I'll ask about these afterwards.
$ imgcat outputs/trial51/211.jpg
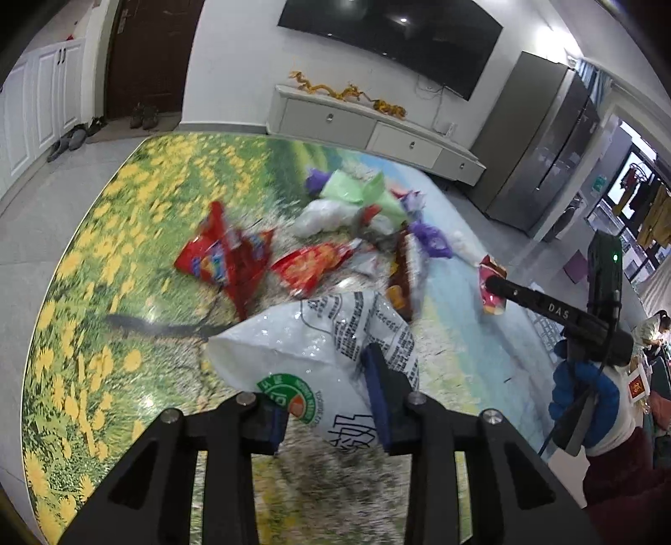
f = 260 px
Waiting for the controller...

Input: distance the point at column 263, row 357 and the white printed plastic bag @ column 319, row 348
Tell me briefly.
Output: About 2.1 cm apart.
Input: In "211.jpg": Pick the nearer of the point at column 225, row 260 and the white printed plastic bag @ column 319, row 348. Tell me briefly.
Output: Should be the white printed plastic bag @ column 319, row 348.
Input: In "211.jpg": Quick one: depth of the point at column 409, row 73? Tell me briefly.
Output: It's roughly 134.5 cm from the lens.
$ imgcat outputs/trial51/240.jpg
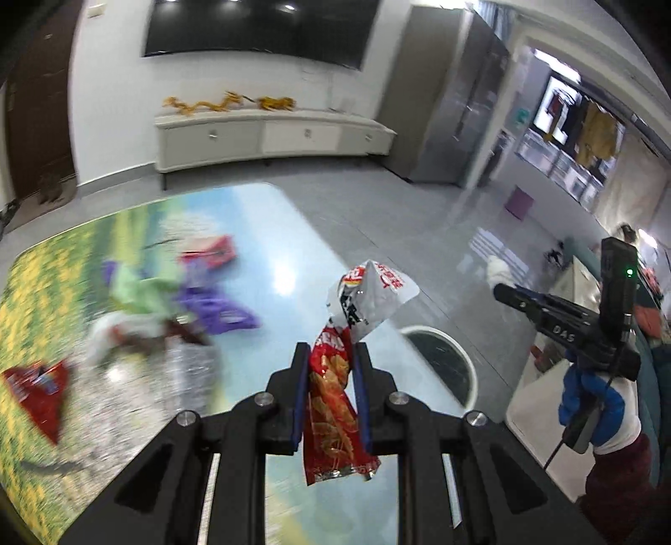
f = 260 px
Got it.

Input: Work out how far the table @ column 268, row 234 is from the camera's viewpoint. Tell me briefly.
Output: That's 36.3 cm.
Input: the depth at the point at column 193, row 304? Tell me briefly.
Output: Its depth is about 22.7 cm.
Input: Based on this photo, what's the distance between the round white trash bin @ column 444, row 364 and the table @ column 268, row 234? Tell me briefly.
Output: The distance is about 52.0 cm.
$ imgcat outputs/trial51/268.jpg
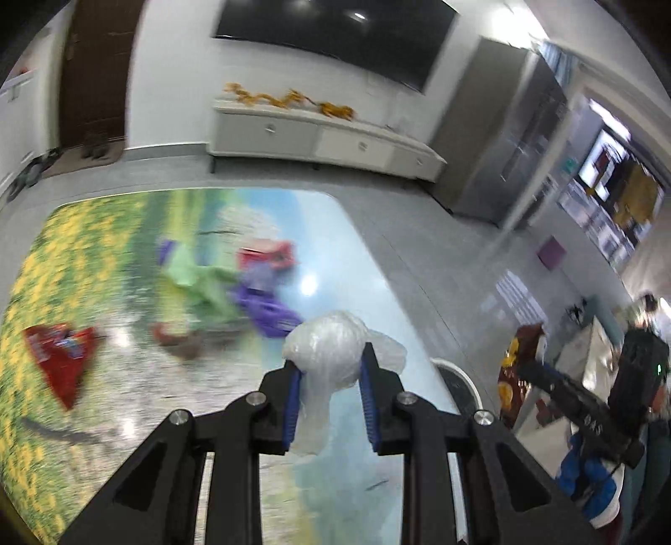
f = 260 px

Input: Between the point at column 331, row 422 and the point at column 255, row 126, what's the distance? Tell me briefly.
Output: About 145.8 cm, straight-line.
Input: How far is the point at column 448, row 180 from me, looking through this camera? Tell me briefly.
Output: Estimated at 194.6 cm.
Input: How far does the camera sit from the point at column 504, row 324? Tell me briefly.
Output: The point at column 504, row 324 sits about 123.2 cm away.
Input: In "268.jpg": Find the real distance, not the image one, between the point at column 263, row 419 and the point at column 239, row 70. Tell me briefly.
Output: 174.5 cm
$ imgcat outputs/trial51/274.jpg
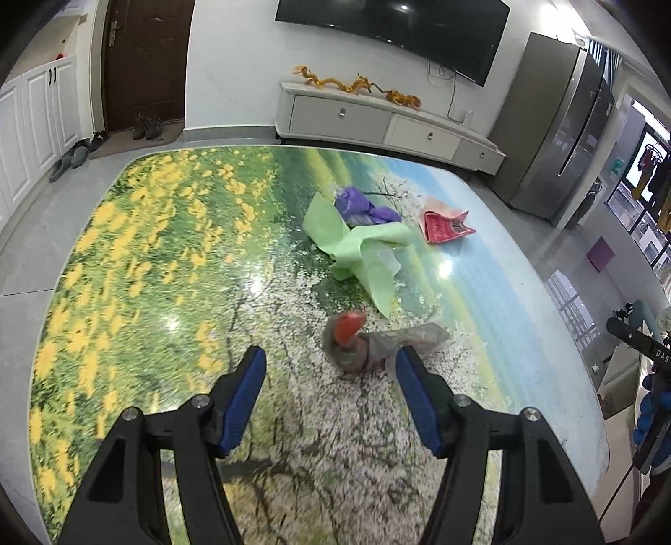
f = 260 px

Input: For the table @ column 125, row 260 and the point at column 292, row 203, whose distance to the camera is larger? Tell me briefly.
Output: The point at column 292, row 203 is the more distant one.
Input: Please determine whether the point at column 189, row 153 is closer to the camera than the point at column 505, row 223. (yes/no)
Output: yes
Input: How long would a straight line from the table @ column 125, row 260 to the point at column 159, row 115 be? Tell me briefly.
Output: Close to 224.2 cm.
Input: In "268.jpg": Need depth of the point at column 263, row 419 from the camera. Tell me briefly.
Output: Roughly 7.5 cm.
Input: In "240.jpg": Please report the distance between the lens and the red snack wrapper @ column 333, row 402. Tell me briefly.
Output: 9.4 cm or so.
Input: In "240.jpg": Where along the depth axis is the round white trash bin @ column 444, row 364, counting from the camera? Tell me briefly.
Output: I'd say 58.7 cm.
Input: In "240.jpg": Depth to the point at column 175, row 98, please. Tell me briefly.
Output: 95.5 cm from the camera.
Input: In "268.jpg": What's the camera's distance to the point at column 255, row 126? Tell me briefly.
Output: Close to 119.5 cm.
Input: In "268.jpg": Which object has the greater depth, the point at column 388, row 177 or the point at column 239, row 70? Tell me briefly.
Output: Looks like the point at column 388, row 177.
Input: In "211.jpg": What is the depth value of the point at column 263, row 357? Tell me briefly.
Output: I'd say 8.4 cm.
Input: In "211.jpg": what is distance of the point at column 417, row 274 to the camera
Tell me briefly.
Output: Maybe 22.5 cm.
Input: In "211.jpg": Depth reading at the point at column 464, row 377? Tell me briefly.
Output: The depth is 20.5 cm.
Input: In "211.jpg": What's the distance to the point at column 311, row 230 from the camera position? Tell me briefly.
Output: The depth is 25.5 cm.
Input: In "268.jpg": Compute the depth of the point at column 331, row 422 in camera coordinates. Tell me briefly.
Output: 21.7 cm or so.
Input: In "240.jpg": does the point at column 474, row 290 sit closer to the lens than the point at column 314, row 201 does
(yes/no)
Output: yes
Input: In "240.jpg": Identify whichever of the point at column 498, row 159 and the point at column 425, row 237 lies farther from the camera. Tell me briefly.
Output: Looks like the point at column 498, row 159.
